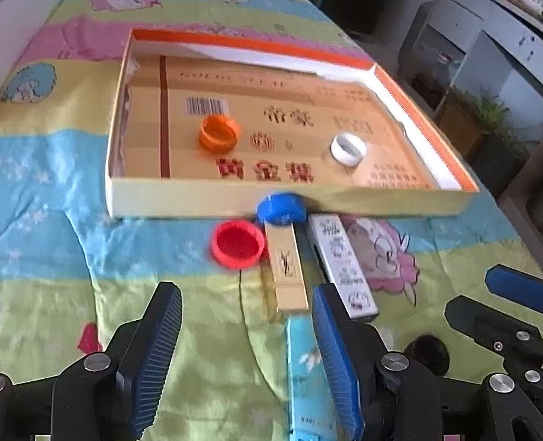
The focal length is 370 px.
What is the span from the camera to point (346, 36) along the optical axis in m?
0.587

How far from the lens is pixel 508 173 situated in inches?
46.53

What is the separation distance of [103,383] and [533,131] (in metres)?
1.621

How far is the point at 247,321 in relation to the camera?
0.194 meters

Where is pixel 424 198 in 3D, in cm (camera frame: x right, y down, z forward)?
(12.2, -1.6, 27.4)

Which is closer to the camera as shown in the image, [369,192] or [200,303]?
[200,303]

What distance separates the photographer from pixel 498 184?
123.2cm

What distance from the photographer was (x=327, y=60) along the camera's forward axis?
0.405 metres

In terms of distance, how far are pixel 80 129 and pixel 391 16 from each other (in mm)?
2662

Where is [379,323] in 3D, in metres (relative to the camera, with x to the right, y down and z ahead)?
(0.068, 0.064, 0.215)

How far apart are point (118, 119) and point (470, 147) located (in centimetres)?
144.5

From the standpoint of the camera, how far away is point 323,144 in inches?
12.38

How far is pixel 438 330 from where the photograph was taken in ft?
0.727

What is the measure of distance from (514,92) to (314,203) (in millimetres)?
1665

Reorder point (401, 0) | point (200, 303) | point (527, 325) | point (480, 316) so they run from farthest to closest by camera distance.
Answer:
point (401, 0) > point (200, 303) > point (480, 316) > point (527, 325)

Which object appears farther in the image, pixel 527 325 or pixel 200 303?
pixel 200 303

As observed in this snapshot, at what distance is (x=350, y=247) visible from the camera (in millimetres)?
236

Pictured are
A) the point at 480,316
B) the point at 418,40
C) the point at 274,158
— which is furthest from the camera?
the point at 418,40

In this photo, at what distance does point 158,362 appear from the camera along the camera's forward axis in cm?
8.9

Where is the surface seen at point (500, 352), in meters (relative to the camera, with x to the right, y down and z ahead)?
(0.107, 0.063, 0.138)

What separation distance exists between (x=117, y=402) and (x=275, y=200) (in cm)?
16.7

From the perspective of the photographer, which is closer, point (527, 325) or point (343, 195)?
point (527, 325)

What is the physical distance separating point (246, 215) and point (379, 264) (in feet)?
0.322
